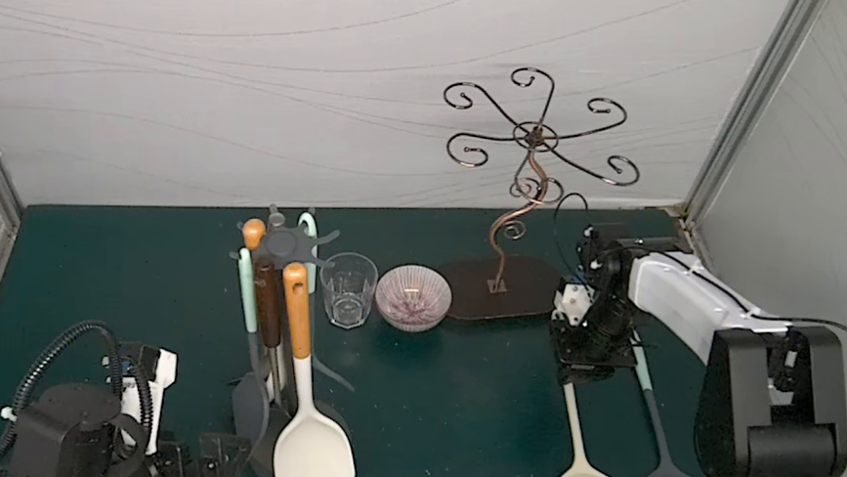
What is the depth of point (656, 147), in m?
1.165
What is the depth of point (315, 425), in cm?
79.6
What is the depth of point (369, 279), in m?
1.065
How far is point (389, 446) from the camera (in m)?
0.962
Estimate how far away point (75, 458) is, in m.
0.497
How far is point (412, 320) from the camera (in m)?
1.080
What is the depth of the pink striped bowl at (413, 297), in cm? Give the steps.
True size ≈ 11.0 cm
Edge pixels: (387, 271), (439, 323)
Apparent size = √((439 − 387)² + (323 − 271)²) = 74 px
Focal length ≈ 710 px
Depth = focal length × true size ÷ apparent size = 710 × 11.0 ÷ 74 = 105.5 cm
